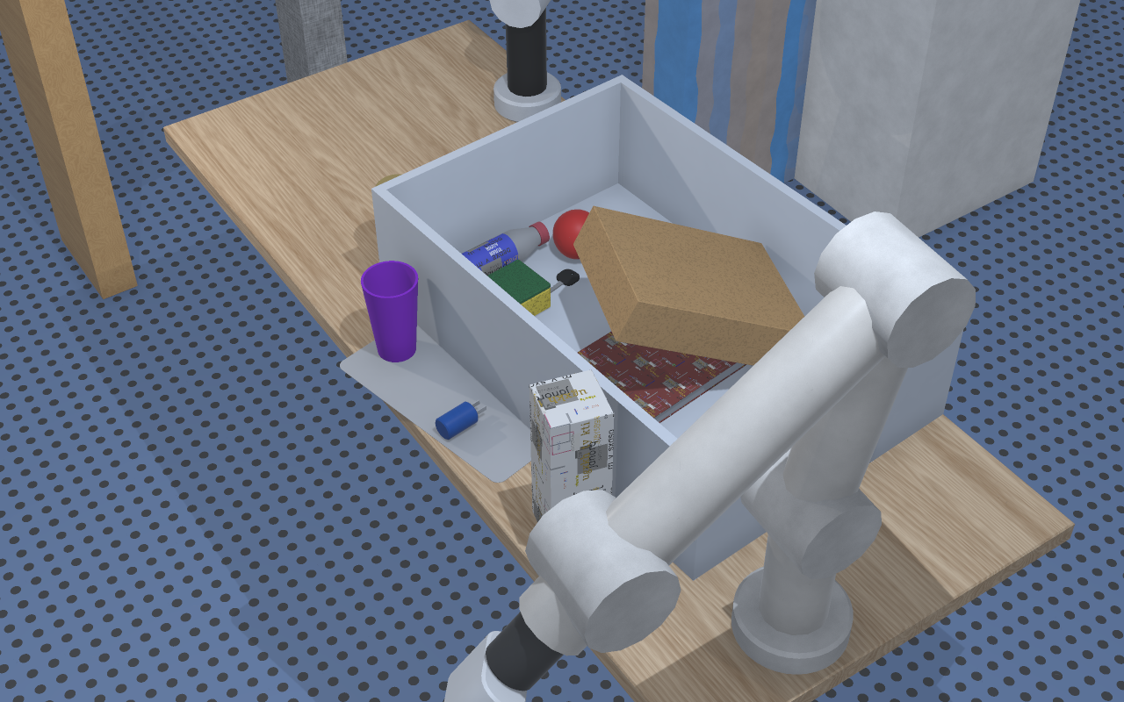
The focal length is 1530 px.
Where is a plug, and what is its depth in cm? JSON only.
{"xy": [458, 419], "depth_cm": 178.3}
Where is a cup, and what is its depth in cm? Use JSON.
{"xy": [392, 308], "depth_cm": 181.7}
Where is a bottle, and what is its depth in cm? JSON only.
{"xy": [507, 247], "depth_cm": 198.6}
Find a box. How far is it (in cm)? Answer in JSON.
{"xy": [685, 287], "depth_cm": 176.1}
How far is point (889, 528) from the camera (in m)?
1.694
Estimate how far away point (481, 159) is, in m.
1.945
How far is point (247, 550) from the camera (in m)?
2.779
